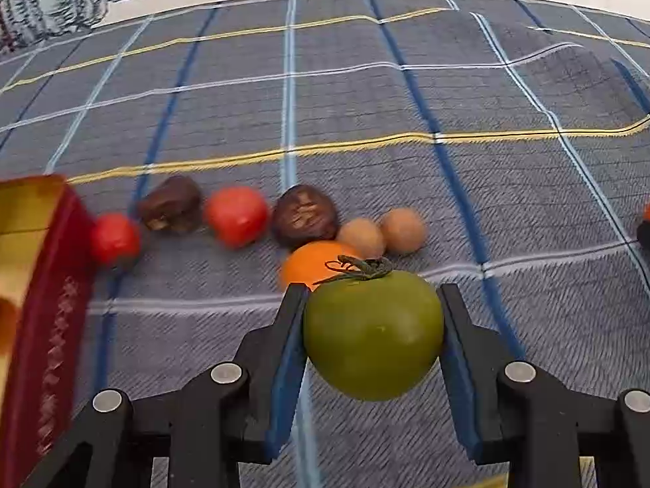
A rangefinder aimed at the green tomato at x=373, y=335 accidentally measured the orange at x=314, y=261 instead. Is the resulting reading for the green tomato at x=373, y=335 too low or too high?
Answer: Too high
If this photo were converted to a disparity image with closer points shown lighter, which would be darker, the orange at x=314, y=261 or the green tomato at x=373, y=335?
Answer: The orange
